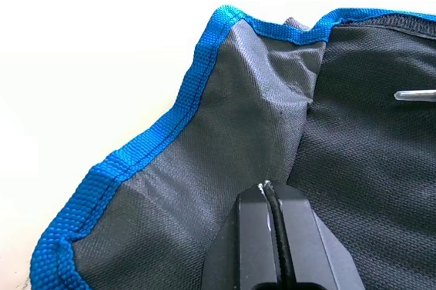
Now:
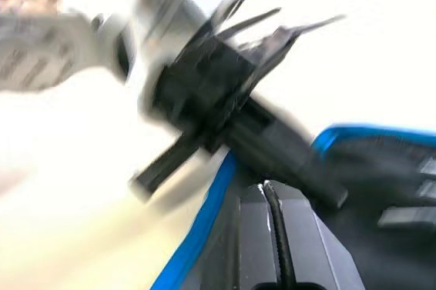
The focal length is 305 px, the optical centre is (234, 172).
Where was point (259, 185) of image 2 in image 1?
on the gripper
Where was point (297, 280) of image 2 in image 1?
on the gripper
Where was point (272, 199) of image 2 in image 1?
on the gripper
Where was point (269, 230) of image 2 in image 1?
on the gripper
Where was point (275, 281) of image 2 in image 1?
on the gripper
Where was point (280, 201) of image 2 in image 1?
on the gripper
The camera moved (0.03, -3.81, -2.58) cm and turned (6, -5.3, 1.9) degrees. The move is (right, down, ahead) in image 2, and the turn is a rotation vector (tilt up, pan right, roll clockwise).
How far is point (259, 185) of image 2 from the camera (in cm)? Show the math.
In image 1: it moves with the camera, so can't triangulate
Estimated depth ≈ 9.2 cm
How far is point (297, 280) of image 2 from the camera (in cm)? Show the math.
In image 1: it moves with the camera, so can't triangulate
Estimated depth ≈ 5.8 cm
